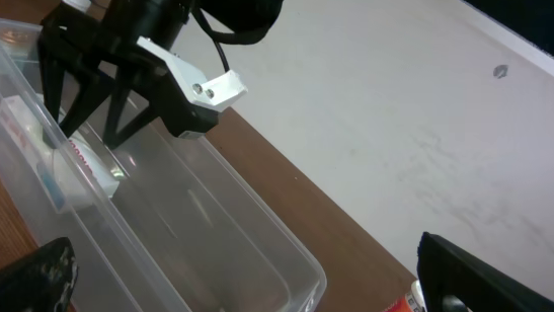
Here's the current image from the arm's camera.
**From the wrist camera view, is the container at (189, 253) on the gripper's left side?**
Yes

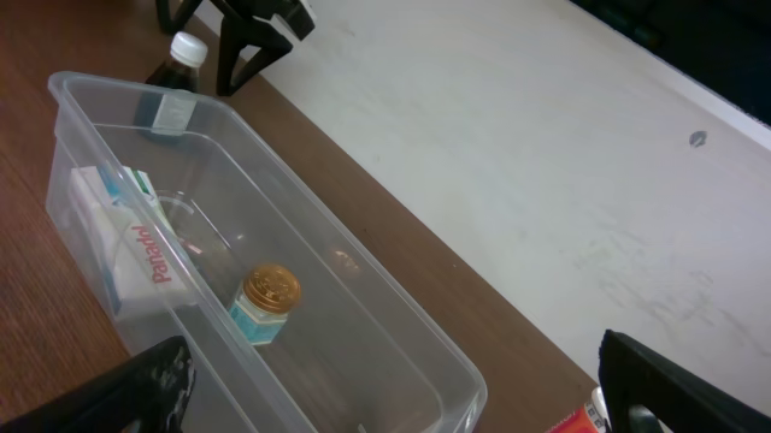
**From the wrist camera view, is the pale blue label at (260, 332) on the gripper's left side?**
Yes

